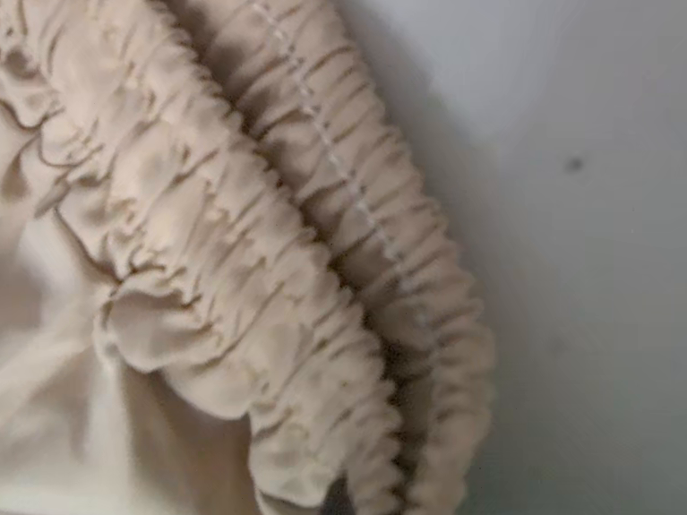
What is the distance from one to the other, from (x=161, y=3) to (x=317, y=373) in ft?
0.181

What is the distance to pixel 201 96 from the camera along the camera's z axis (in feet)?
0.280

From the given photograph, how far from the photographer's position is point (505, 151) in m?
0.072

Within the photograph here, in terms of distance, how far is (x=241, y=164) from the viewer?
0.282 feet

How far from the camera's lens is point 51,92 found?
0.107 metres

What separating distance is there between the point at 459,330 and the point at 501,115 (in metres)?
0.028

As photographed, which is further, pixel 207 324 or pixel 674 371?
pixel 207 324

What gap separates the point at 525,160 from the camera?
71 millimetres

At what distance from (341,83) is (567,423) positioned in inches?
2.03

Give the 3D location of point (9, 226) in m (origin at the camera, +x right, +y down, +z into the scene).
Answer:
(-0.070, -0.007, 0.132)

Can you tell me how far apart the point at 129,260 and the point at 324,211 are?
4.2cm

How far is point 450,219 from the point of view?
81 mm

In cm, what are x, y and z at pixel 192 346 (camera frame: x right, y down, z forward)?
(-2.4, 1.3, 10.4)

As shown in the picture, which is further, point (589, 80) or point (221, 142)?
point (221, 142)

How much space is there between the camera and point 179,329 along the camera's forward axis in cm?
10.5

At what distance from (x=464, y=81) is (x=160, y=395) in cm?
7.8

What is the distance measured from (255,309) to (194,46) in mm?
38

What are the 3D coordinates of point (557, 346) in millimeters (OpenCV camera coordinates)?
(28, 10, 78)

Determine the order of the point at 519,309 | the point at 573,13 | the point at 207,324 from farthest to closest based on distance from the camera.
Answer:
the point at 207,324, the point at 519,309, the point at 573,13

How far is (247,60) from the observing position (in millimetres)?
84

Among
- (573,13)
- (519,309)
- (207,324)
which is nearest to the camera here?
(573,13)

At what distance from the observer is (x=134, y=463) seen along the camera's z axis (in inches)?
4.65

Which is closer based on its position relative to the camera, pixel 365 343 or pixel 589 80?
pixel 589 80
